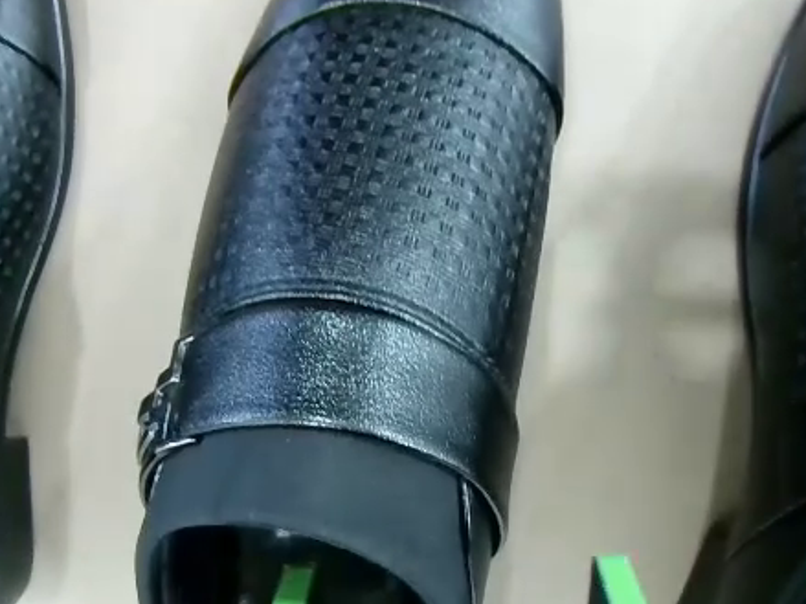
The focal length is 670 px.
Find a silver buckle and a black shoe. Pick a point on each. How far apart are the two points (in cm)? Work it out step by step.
Silver buckle: at (156, 415), depth ~ 11.1 cm
Black shoe: at (327, 419), depth ~ 10.2 cm
Gap in the image plane ~ 3.3 cm
Depth gap = 11.1 - 10.2 = 0.9 cm
Total distance = sqrt(gap in the image plane**2 + depth gap**2) = sqrt(3.3**2 + 0.9**2) = 3.4 cm
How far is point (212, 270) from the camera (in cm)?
11.8
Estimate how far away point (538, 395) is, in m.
0.194
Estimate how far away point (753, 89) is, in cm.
17.2
